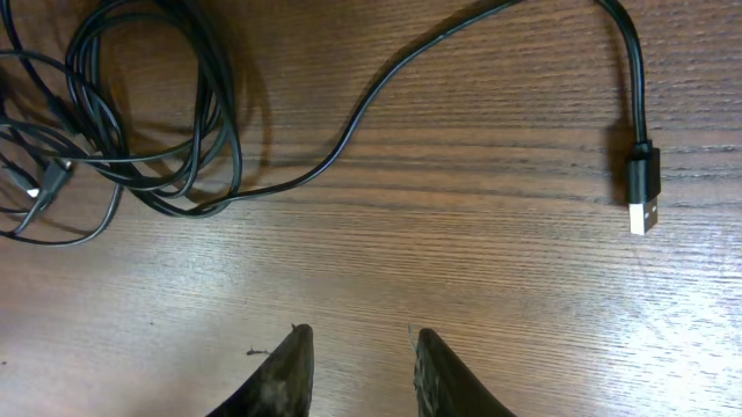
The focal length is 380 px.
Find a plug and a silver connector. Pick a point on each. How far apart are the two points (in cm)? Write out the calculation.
Plug: at (645, 187), depth ≈ 13.0 cm
Silver connector: at (642, 212), depth ≈ 13.5 cm
Difference across the image ≈ 0.9 cm
Depth difference = 13.5 - 13.0 = 0.5 cm
Total distance = √(difference across the image² + depth difference²) = √(0.9² + 0.5²) = 1.0 cm
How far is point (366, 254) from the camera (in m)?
0.189
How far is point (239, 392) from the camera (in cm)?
6.1
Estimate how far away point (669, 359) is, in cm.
15.9
